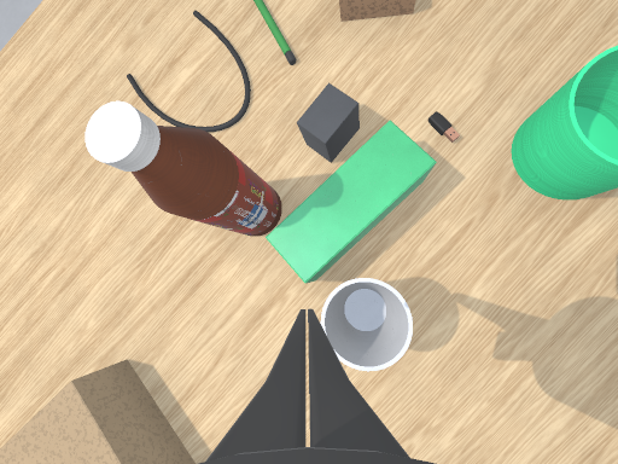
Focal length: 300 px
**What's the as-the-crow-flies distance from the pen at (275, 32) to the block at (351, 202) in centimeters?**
Around 22.9 centimetres.

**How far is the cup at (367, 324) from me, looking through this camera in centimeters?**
Around 28.3 centimetres.

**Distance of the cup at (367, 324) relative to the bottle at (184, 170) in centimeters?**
Around 21.0 centimetres.

